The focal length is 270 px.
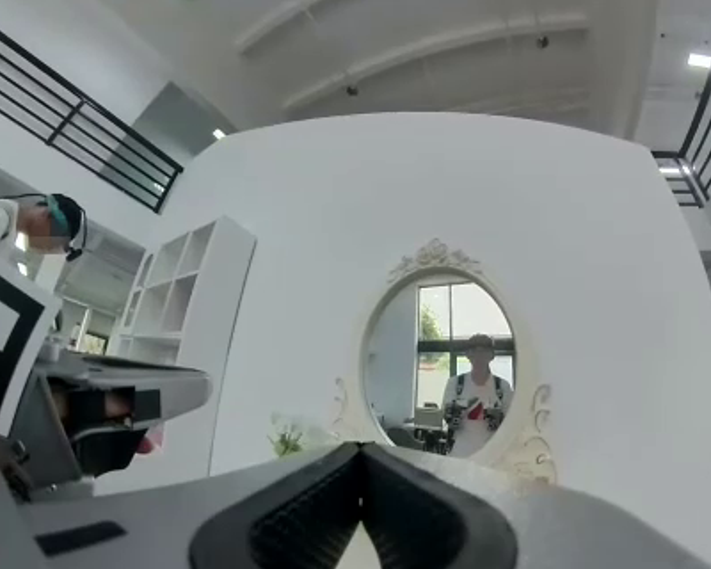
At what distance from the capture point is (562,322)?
1.978ft

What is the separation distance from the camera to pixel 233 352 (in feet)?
3.809

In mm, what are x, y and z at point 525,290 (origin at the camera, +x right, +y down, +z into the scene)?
(480, 9, 683)

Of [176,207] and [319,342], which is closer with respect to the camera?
[319,342]

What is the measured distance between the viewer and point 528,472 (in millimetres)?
479

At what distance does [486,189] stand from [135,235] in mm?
4012

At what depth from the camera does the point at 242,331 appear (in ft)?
3.895

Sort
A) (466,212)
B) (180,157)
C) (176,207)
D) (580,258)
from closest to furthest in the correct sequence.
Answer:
(580,258) → (466,212) → (176,207) → (180,157)

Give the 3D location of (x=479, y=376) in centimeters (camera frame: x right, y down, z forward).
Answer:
(34.8, 25.2, 68.0)

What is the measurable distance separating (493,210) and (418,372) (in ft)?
1.935

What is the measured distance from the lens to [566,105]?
10.305 ft

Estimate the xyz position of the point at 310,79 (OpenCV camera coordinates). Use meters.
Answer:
(-0.754, -3.444, 3.941)

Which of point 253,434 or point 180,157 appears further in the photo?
point 180,157

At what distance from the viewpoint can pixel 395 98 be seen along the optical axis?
3903 mm

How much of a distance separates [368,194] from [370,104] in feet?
12.811

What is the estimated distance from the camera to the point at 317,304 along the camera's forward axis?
101.4 centimetres

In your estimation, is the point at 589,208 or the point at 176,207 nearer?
the point at 589,208

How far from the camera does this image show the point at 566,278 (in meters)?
0.645

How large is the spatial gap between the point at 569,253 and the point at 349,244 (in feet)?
2.516

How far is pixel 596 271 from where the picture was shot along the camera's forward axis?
61.3 cm

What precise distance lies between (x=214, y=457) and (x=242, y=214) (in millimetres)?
1388

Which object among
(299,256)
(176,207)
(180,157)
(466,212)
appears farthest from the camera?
(180,157)

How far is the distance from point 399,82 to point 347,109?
3.117 feet
